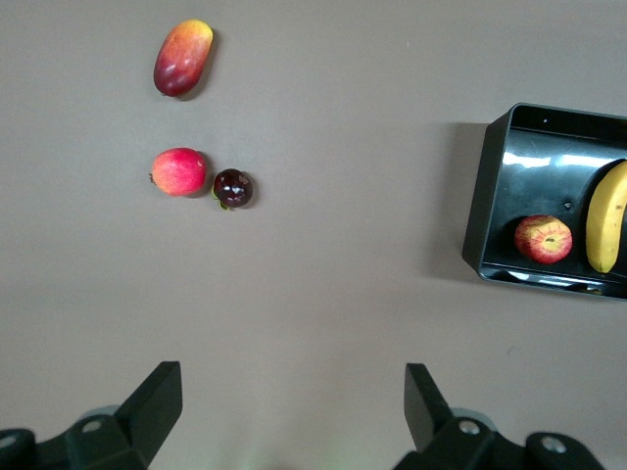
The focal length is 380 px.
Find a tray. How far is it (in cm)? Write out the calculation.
Pixel: (477, 195)
Opposite edges: (542, 287), (567, 110)
Size in pixels = sqrt((567 - 542)^2 + (287 - 110)^2) = 179 px
Physical size: about 27.7 cm
Depth = focal length * physical size / size in pixels = 380 * 27.7 / 179 = 58.8 cm
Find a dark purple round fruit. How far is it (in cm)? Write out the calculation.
Pixel: (232, 187)
Opposite edges: (232, 169), (232, 209)
Size in pixels = 209 - 169 = 40 px
Physical size: about 6.1 cm
Depth = focal length * physical size / size in pixels = 380 * 6.1 / 40 = 58.0 cm
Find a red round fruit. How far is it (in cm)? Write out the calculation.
Pixel: (178, 171)
Opposite edges: (151, 172), (206, 172)
Size in pixels = 206 - 151 = 55 px
Physical size: about 8.1 cm
Depth = focal length * physical size / size in pixels = 380 * 8.1 / 55 = 56.0 cm
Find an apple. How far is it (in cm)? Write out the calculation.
Pixel: (544, 238)
Opposite edges: (543, 215), (543, 263)
Size in pixels = 263 - 215 = 48 px
Physical size: about 7.1 cm
Depth = focal length * physical size / size in pixels = 380 * 7.1 / 48 = 56.2 cm
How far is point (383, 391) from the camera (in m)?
0.661
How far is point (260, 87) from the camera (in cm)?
60.4
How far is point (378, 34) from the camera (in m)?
0.585
